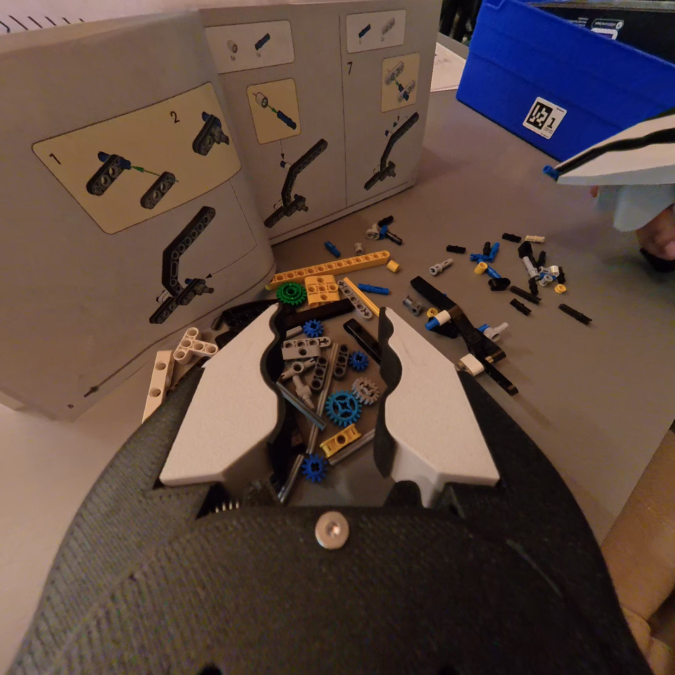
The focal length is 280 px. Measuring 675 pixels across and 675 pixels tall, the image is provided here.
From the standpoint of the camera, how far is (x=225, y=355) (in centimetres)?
9.8

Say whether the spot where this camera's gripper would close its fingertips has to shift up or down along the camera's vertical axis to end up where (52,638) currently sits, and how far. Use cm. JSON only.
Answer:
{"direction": "down", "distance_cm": 5.9}

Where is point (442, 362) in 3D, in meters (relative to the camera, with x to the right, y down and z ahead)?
(0.036, 0.009, 0.097)

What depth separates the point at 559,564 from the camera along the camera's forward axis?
1.95 inches

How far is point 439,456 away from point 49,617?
74mm

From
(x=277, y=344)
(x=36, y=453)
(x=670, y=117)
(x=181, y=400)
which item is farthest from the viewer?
(x=670, y=117)

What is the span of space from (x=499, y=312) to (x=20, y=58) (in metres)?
0.28

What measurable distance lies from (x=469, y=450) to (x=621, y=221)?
10.37 inches

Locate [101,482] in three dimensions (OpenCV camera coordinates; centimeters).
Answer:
(-5.1, 3.1, 6.1)

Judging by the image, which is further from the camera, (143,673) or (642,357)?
(642,357)

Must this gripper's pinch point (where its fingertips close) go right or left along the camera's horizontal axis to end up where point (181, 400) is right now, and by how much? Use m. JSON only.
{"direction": "left", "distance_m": 0.045}

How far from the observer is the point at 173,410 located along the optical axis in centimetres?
7.8

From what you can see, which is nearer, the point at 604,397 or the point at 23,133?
the point at 23,133

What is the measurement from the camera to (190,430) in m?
0.07

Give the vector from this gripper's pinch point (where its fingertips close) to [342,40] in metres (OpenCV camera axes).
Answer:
(0.003, -0.172, 0.025)

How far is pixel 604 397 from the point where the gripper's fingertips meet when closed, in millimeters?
199

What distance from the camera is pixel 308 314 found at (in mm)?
195

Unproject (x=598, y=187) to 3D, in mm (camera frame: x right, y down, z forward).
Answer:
(213, -123, 231)

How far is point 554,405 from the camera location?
7.48 inches

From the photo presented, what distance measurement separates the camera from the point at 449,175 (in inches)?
12.39

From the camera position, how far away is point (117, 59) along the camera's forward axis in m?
0.10

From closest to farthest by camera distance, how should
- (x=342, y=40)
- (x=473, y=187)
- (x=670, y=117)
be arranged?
(x=342, y=40), (x=670, y=117), (x=473, y=187)

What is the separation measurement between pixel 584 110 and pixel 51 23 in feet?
1.49

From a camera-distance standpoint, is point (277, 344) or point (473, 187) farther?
point (473, 187)

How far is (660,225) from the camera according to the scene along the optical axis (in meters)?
0.23

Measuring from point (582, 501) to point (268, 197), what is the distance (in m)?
0.28

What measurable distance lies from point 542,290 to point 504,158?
209 millimetres
